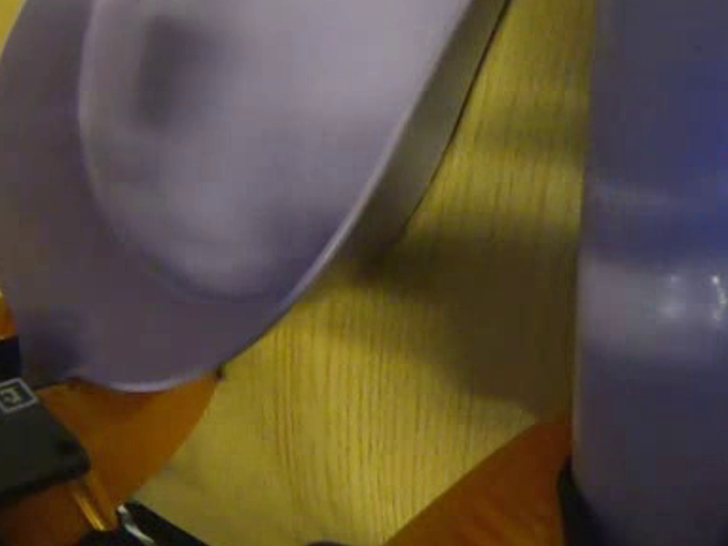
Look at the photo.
[request] camera to the purple small broom near <694, 167> distance pls
[reply] Close to 7.2 cm.
[request] Need depth of the dustpan near <239, 91> from the camera.
[reply] Approximately 18.5 cm.
[request] Report the depth value at point <490, 395>.
[reply] I'd estimate 15.8 cm.
[request] distance from camera to point <687, 146>?
[reply] Roughly 7.2 cm.
